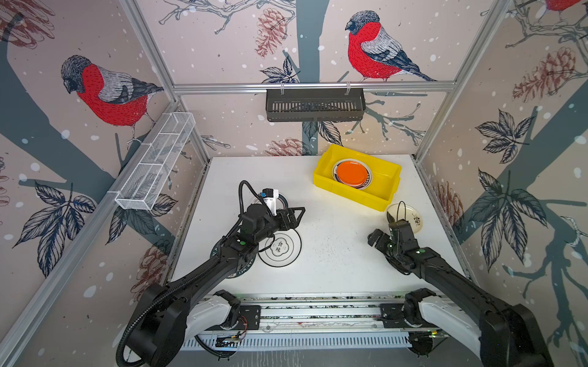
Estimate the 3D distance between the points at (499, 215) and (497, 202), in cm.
4.5
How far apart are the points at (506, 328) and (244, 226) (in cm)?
59.1
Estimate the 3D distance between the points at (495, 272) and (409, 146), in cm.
69.4
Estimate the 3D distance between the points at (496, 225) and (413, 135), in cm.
58.7
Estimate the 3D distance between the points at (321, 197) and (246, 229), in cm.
52.0
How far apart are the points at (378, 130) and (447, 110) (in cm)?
31.3
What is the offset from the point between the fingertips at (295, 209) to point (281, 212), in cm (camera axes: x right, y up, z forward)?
-4.3, 0.6, -10.1
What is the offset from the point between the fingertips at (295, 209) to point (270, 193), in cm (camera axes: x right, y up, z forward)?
-8.2, 6.5, -6.9
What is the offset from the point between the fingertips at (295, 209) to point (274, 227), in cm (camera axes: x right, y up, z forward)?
-6.6, -4.1, -10.4
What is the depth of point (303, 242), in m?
0.92
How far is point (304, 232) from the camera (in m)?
0.95
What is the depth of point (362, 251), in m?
0.90
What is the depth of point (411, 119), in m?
1.12
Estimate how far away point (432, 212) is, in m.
1.03
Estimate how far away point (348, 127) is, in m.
1.17
